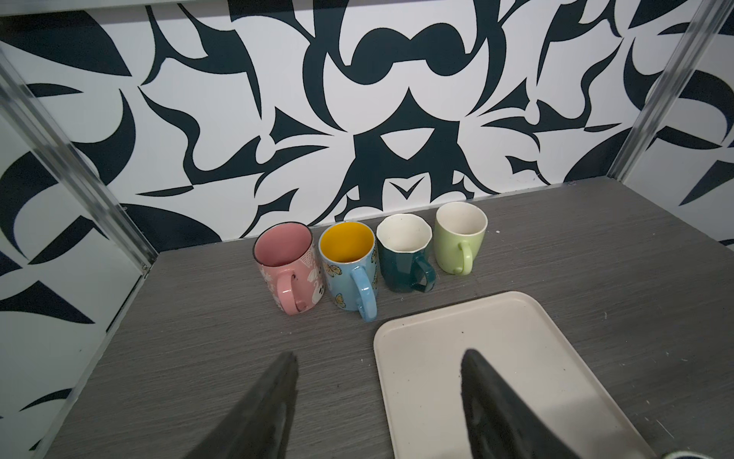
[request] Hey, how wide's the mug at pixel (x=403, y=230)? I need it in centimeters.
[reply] Approximately 7.0 cm
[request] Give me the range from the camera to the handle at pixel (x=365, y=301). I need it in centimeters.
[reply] Approximately 34.1 cm
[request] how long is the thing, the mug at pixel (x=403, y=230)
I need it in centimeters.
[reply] Approximately 12.0 cm
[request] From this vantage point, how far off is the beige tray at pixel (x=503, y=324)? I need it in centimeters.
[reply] Approximately 39.6 cm
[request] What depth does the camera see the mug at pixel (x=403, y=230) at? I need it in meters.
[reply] Approximately 0.431 m
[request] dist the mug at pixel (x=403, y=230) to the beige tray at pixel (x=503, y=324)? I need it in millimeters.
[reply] Approximately 204 mm
